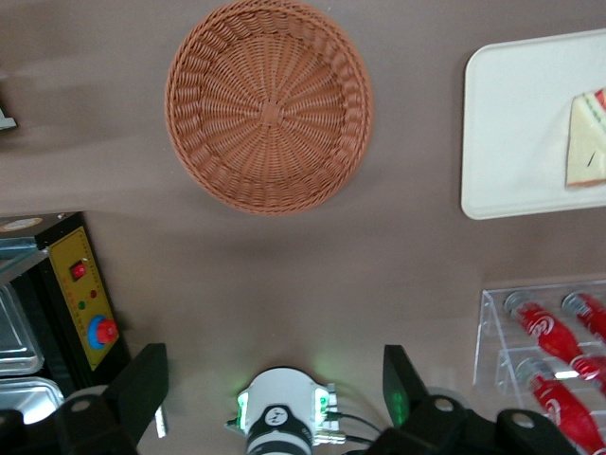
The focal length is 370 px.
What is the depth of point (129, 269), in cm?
66.7
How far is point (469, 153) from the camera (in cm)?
58.1
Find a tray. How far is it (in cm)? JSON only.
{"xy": [515, 132], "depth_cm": 56.9}
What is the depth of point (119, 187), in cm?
60.9
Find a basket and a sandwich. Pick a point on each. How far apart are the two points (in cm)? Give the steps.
Basket: pixel (268, 105), depth: about 54.7 cm
Sandwich: pixel (587, 141), depth: about 57.3 cm
Gap across the image: about 50.0 cm
Depth gap = 57.3 - 54.7 = 2.6 cm
Total distance = sqrt(gap across the image^2 + depth gap^2) = sqrt(50.0^2 + 2.6^2) = 50.1 cm
